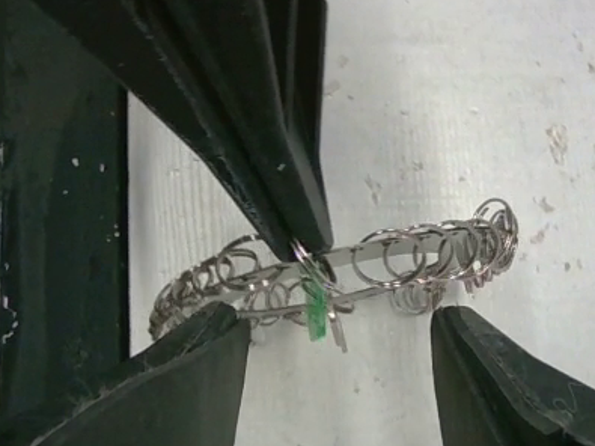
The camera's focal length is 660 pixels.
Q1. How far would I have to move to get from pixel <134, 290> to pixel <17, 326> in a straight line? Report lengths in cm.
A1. 6.1 cm

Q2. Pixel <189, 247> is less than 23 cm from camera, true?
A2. no

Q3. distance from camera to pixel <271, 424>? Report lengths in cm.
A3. 32.1 cm

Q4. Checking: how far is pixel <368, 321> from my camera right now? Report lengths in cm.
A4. 32.6 cm

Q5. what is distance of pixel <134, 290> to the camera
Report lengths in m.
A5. 0.341 m

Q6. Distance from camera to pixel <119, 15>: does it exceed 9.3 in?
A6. no

